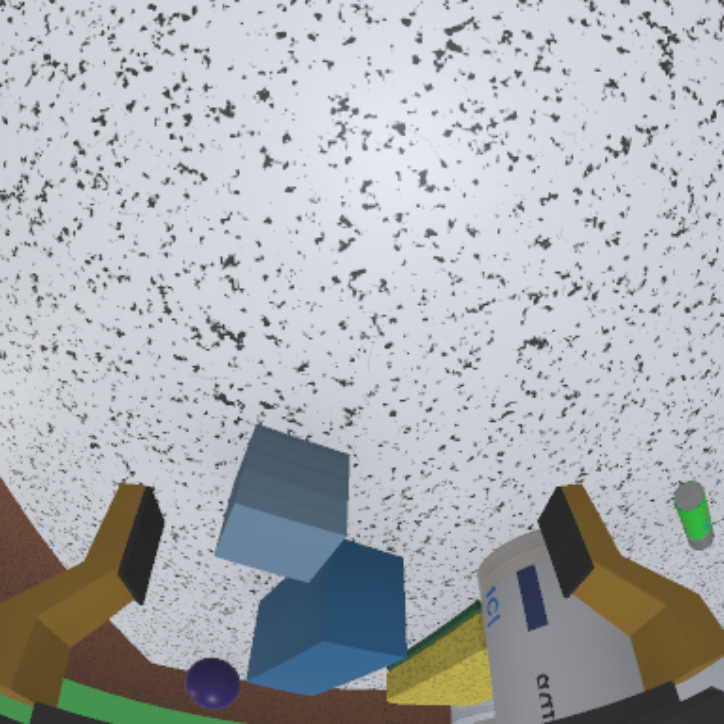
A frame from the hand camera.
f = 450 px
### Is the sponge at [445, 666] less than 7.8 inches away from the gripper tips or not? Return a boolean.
True

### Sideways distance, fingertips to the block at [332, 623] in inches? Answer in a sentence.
The lateral shift required before the jaws line up with the block at [332, 623] is 0.3 inches left.

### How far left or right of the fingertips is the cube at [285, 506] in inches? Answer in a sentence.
The lateral shift required before the jaws line up with the cube at [285, 506] is 0.7 inches left.

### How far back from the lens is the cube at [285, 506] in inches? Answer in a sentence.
Along the camera's viewing axis, the cube at [285, 506] is 4.5 inches out.

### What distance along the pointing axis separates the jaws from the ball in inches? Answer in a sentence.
The axial distance from the jaws to the ball is 0.3 inches.

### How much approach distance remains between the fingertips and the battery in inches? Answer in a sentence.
The axial distance from the jaws to the battery is 0.2 inches.

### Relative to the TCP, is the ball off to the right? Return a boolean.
False

